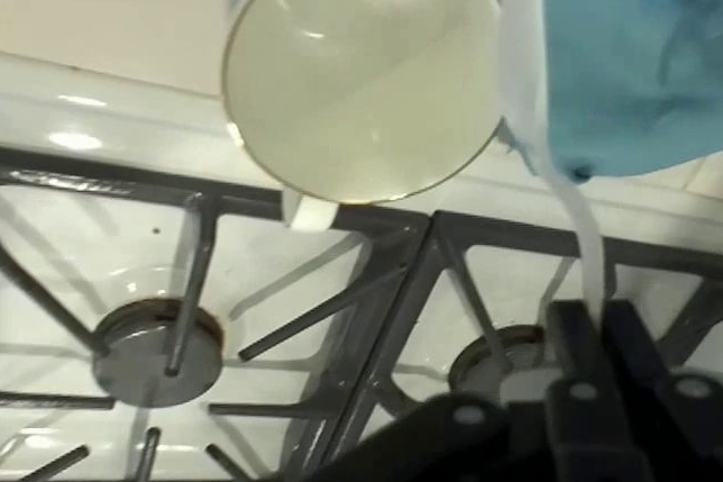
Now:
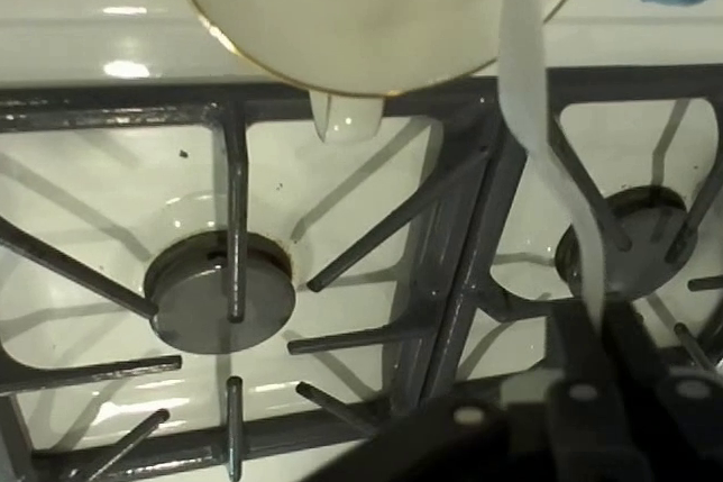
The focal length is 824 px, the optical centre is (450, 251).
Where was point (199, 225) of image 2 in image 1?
[151, 291]
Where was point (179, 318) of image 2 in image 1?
[119, 366]
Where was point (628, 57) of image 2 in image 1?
[524, 216]
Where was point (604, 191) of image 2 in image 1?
[495, 323]
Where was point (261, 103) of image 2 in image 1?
[234, 200]
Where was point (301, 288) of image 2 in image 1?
[229, 358]
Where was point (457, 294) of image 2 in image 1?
[361, 388]
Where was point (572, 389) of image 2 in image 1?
on the gripper
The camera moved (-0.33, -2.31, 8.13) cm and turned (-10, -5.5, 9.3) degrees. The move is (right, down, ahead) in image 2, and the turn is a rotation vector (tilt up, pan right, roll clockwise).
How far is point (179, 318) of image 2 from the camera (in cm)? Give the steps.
Same point in image 1: (119, 366)
Lens distortion: small
Corrected for the turn = (119, 366) rotated by (10, 5.5, -9.3) degrees = (222, 264)
Parallax in y = 264 - 318 = -54 px
Pixels from centre = 264 - 251 = 13 px
Depth = (focal length * move down - pixels from centre * move ahead) / parallax = (824 * (-2.31) - 13 * 8.13) / (-54) = (-1903.44 - 105.69) / (-54) = -2009.13 / (-54) = 37.2 cm
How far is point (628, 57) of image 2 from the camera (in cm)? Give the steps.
Same point in image 1: (524, 216)
Lens distortion: small
Corrected for the turn = (524, 216) rotated by (10, 5.5, -9.3) degrees = (588, 50)
Parallax in x = 588 - 628 = -40 px
Pixels from centre = 588 - 450 = 138 px
Depth = (focal length * move right - pixels from centre * move ahead) / parallax = (824 * (-0.33) - 138 * 8.13) / (-40) = (-271.92 - 1121.94) / (-40) = -1393.86 / (-40) = 34.8 cm
